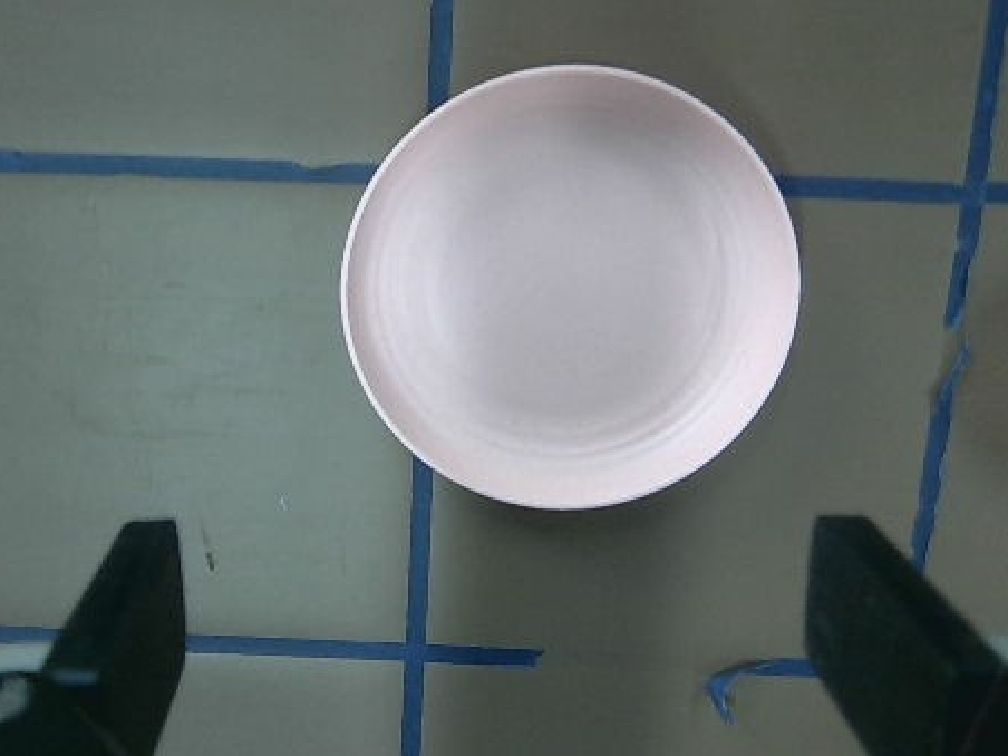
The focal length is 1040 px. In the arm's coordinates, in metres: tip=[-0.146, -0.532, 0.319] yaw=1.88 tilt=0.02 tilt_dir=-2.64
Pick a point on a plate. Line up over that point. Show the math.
Plate: pixel (569, 275)
Spot straight below the gripper: (461, 248)
Offset right in the image ≈ 0.048 m
Offset up in the image ≈ -0.013 m
Image right, in the arm's axes = (cos(yaw), sin(yaw)) = (cos(1.88), sin(1.88)) = (-0.304, 0.953)
Image up, in the arm's axes = (-sin(yaw), cos(yaw)) = (-0.953, -0.304)
Move = offset right × image right + offset up × image up = 0.048 × (-0.304, 0.953) + (-0.013) × (-0.953, -0.304) = (-0.002, 0.050) m
Goal = tip + move = (-0.146, -0.532) + (-0.002, 0.050) = (-0.148, -0.482) m
Distance to move = √((-0.002)² + 0.050²) = 0.050 m
Lined up before moving (within 0.02 m)? 0.050 ≥ 0.02, so no
